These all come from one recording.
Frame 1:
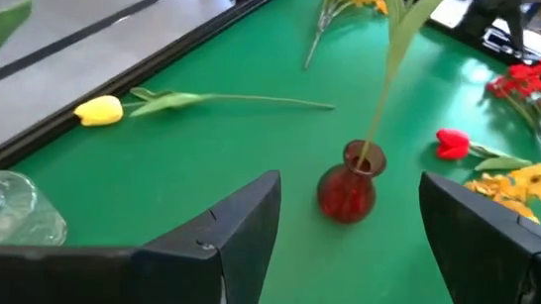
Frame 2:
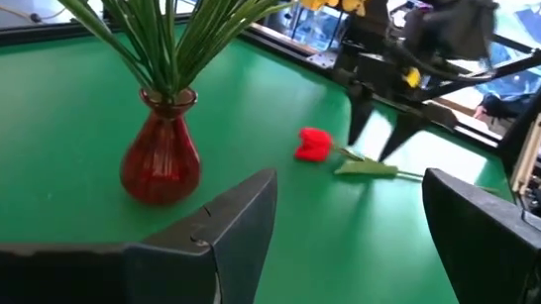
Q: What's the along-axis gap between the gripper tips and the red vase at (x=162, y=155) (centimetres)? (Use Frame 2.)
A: around 15.0 centimetres
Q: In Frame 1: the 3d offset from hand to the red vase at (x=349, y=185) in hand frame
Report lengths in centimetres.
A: right: 2.9 centimetres, down: 12.1 centimetres, forward: 21.0 centimetres
